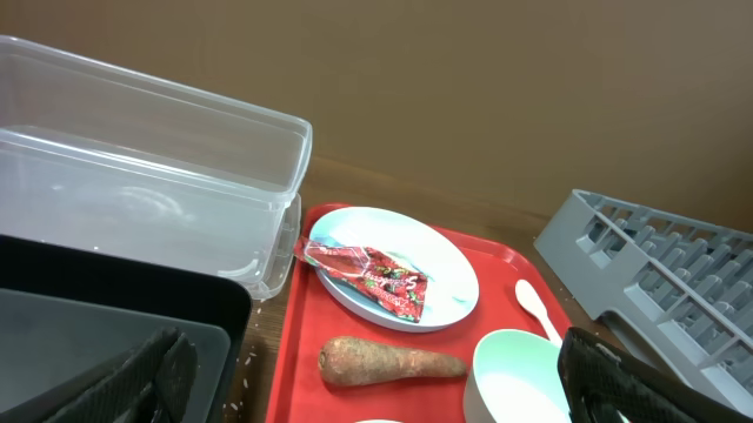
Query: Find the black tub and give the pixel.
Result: (106, 307)
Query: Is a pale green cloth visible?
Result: Nope
